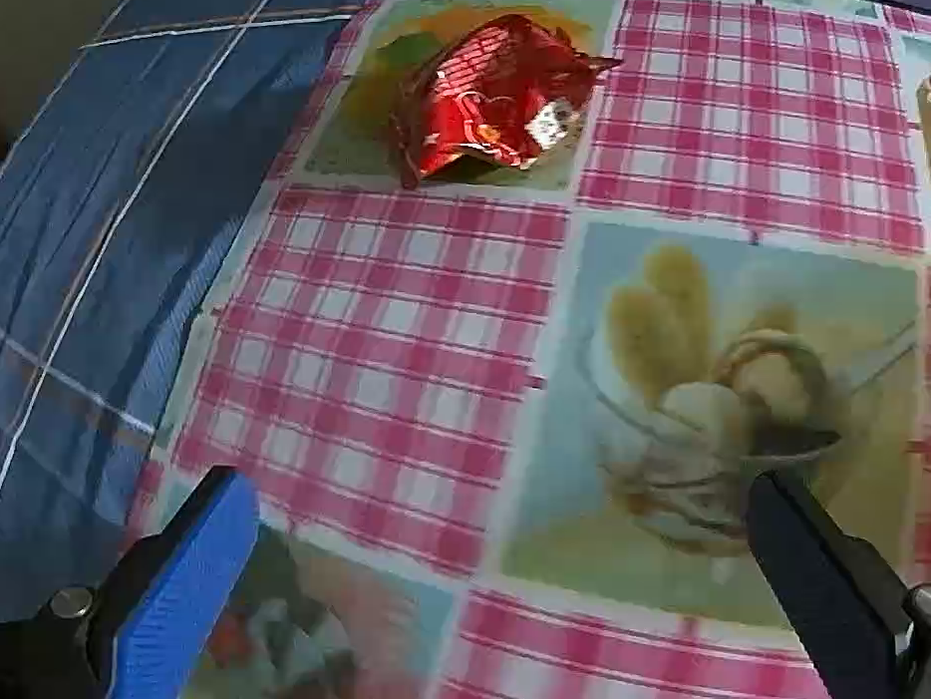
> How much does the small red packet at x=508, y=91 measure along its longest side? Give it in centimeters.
~7.0 cm.
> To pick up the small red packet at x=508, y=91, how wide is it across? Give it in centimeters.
~4.9 cm.
